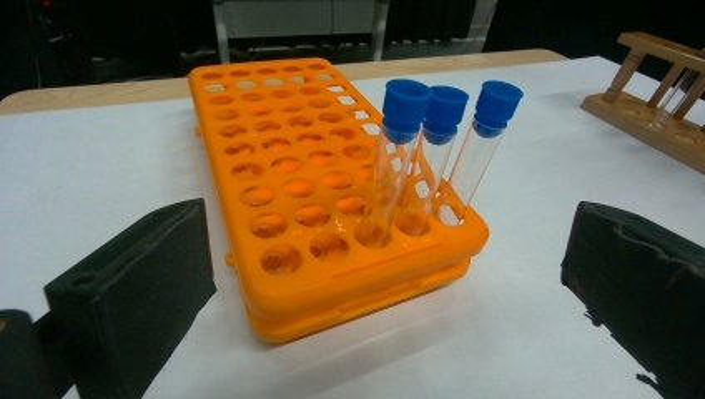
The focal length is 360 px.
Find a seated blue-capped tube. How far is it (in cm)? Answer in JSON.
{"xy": [449, 97], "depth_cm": 13.9}
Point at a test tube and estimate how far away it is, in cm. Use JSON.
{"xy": [408, 95], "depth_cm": 12.5}
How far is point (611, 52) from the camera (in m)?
1.05
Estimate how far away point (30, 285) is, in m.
0.19
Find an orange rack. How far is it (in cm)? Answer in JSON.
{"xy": [286, 130], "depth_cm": 23.9}
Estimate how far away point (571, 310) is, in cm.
21.1
